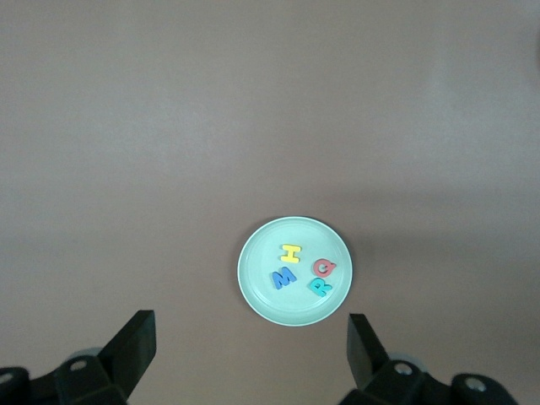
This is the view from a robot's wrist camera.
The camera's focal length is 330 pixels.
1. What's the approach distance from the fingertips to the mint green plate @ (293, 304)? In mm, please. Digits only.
420
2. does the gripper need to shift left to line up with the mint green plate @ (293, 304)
No.
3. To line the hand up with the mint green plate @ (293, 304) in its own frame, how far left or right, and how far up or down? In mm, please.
right: 47 / down: 154
